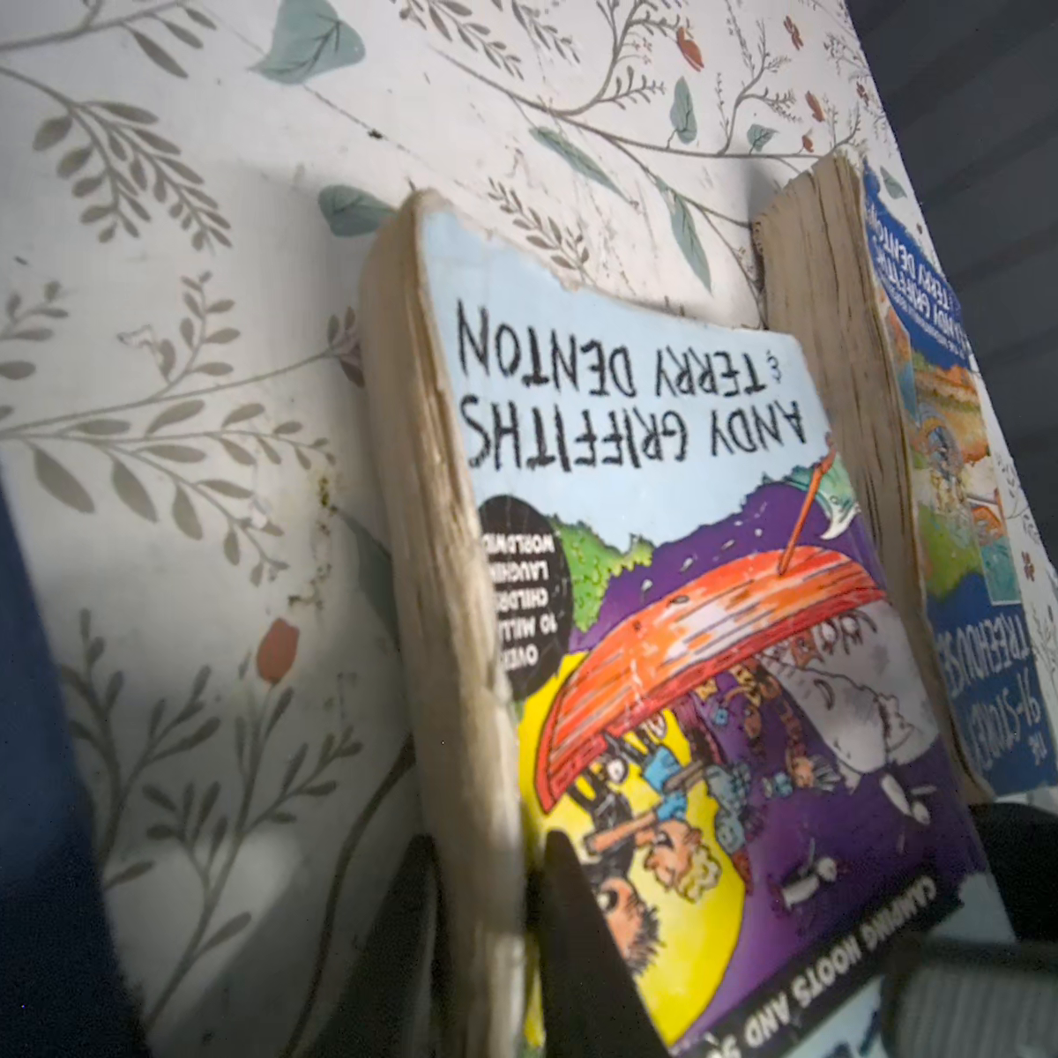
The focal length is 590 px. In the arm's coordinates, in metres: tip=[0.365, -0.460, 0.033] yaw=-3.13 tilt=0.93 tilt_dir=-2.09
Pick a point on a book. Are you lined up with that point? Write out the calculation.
Book: pixel (694, 641)
Spot straight below the gripper: (479, 869)
Offset right in the image ~ 0.046 m
Offset up in the image ~ 0.034 m
Image right, in the arm's axes = (cos(yaw), sin(yaw)) = (cos(-3.13), sin(-3.13)) = (-1.000, -0.012)
Image up, in the arm's axes = (-sin(yaw), cos(yaw)) = (0.012, -1.000)
Move = offset right * image right + offset up * image up = 0.046 * (-1.000, -0.012) + 0.034 * (0.012, -1.000) = (-0.046, -0.035) m
Target = tip + move = (0.365, -0.460) + (-0.046, -0.035) = (0.319, -0.495) m
Length of the move = sqrt((-0.046)**2 + (-0.035)**2) = 0.058 m
Lined up (within 0.02 m)? 0.058 >= 0.02, so no
